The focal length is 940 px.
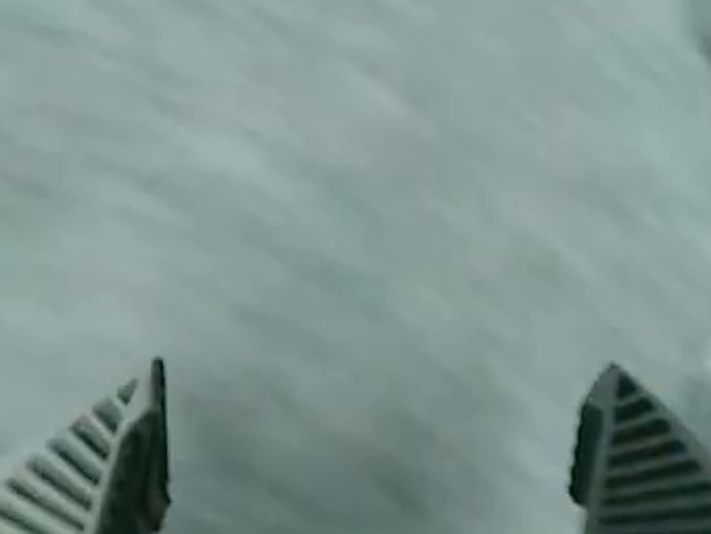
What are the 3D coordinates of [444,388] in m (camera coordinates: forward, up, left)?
(0.258, -0.032, -0.024)

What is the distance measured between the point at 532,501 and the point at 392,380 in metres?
0.050

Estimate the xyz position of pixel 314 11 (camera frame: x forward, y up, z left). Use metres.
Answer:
(0.283, 0.077, 0.012)

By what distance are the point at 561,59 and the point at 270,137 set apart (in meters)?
0.124

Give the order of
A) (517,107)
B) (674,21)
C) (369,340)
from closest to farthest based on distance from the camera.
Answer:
1. (369,340)
2. (517,107)
3. (674,21)

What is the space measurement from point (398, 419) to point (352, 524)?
30 mm

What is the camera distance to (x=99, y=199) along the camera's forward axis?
0.226 m

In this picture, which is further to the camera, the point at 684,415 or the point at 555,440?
the point at 684,415

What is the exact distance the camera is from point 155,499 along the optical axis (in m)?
0.115

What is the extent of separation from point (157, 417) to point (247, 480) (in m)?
0.111

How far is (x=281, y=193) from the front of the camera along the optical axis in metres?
0.254

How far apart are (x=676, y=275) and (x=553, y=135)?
0.061 metres

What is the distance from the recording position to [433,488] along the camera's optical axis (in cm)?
24.5

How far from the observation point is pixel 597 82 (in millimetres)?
337

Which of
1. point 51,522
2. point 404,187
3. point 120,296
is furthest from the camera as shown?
point 404,187

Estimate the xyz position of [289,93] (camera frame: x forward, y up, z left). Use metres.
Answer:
(0.267, 0.050, 0.019)

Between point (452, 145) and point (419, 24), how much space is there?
4.3 centimetres

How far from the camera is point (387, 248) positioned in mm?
265

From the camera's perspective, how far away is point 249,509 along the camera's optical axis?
0.219 m

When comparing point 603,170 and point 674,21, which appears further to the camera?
point 674,21

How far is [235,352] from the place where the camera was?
0.231 m

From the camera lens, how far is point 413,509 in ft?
0.786

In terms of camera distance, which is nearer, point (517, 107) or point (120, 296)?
point (120, 296)
